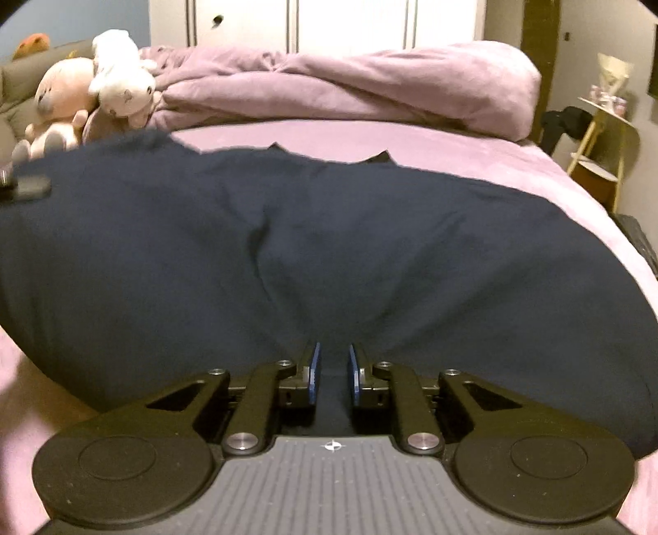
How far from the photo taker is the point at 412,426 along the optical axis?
0.061 metres

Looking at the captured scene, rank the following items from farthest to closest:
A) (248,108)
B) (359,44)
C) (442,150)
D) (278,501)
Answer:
(359,44) > (248,108) > (442,150) > (278,501)

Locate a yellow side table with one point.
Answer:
(605, 136)

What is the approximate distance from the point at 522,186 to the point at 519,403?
1.525 ft

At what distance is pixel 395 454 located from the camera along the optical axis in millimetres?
53

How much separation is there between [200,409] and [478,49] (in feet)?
2.848

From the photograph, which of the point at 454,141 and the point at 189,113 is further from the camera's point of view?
the point at 189,113

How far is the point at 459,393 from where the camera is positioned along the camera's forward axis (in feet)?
0.246

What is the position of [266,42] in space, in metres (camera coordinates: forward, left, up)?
(1.666, 0.463, 1.656)

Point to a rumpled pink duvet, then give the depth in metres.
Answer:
(370, 86), 0.603 metres

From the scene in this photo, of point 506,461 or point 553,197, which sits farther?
point 553,197

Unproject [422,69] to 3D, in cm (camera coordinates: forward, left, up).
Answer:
(54.9, -20.1, 46.2)

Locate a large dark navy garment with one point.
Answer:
(329, 254)

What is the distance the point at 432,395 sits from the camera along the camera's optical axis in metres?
0.086

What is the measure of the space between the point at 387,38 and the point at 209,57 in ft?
4.936

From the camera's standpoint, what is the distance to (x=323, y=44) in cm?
165.8

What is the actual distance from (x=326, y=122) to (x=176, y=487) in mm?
703

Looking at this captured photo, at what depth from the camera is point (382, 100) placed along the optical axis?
62.6cm

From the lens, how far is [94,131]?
640mm

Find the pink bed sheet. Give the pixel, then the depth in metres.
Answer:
(452, 144), 0.535 metres

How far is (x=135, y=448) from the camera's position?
0.046 metres
